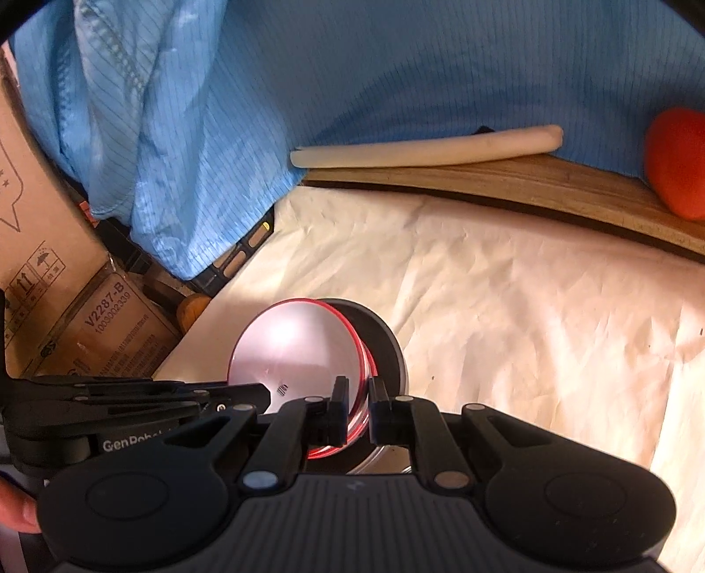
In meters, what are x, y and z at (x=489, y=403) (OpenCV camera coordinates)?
(0.085, 0.064, 0.190)

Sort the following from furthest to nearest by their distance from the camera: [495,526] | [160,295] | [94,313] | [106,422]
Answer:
[160,295], [94,313], [106,422], [495,526]

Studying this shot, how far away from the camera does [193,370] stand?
27.6 centimetres

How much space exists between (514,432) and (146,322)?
326 mm

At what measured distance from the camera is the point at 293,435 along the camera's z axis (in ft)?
0.24

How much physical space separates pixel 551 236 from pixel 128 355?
0.40 metres

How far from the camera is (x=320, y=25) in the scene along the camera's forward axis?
0.18 metres

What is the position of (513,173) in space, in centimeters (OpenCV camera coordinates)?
(11.0, -9.2, 19.8)

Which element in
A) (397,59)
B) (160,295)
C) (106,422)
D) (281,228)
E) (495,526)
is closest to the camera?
(495,526)

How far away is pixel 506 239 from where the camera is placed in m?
0.24

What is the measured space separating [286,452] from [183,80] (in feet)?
0.73

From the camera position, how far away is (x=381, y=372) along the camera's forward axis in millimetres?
164

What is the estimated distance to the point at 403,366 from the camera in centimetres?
17.0

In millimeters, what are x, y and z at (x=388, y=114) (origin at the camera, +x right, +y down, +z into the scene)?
(29, -168, 254)

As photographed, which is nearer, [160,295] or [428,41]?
[428,41]

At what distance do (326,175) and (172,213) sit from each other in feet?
0.47

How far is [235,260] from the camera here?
350mm

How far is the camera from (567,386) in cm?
17.2

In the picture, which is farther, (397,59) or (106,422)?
(397,59)

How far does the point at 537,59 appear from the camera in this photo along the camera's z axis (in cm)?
15.5

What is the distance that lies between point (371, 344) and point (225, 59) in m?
0.25

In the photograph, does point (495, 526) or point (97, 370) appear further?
point (97, 370)

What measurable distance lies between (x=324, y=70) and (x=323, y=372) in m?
0.24
